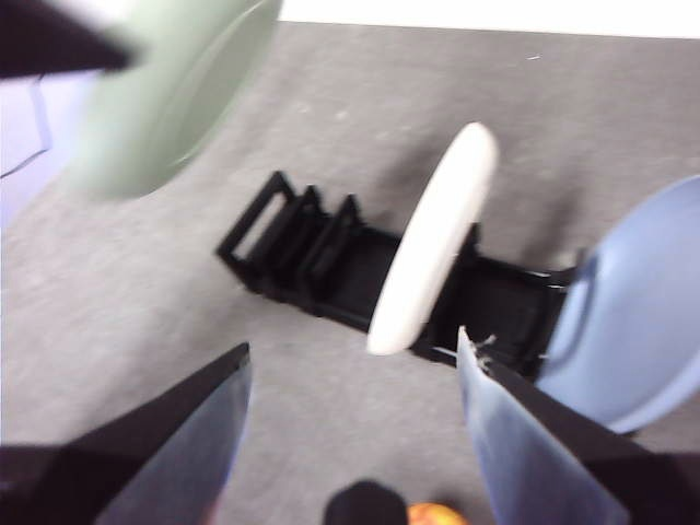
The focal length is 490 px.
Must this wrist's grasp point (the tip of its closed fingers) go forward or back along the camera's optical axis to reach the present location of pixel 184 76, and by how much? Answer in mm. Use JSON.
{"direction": "forward", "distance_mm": 115}

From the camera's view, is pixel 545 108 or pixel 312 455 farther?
pixel 545 108

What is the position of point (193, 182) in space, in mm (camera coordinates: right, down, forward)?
(-232, -111, 693)

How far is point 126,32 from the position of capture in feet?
0.73

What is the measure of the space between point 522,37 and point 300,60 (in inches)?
13.20

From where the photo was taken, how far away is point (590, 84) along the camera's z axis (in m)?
0.59

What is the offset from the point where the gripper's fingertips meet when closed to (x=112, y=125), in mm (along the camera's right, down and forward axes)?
(-119, -92, 107)

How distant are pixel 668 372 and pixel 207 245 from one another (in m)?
0.51

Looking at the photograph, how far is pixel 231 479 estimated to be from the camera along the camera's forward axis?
440 mm

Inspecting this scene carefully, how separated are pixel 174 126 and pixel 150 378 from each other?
0.35 m

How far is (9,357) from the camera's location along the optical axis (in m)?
0.60

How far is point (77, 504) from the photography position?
6.0 cm

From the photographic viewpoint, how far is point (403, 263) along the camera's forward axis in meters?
0.31

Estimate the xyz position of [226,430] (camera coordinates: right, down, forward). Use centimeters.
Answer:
(-2.9, 3.8, 11.0)

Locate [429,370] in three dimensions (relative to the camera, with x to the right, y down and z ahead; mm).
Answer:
(64, 100, 450)

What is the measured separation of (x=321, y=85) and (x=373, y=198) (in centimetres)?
25.0

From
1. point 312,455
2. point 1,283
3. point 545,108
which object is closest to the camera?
point 312,455

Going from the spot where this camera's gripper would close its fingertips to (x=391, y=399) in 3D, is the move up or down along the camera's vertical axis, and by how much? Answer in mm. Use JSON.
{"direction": "down", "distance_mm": 99}

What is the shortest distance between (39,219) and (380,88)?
539mm

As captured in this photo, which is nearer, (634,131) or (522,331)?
(522,331)

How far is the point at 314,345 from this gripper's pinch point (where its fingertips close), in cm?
36.9

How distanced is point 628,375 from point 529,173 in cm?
28.3

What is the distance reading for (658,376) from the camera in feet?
0.90

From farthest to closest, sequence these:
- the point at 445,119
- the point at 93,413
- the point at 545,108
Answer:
the point at 445,119 → the point at 545,108 → the point at 93,413

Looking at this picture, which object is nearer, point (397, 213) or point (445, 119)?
point (397, 213)

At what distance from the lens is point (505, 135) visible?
0.58m

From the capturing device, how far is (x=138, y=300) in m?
0.59
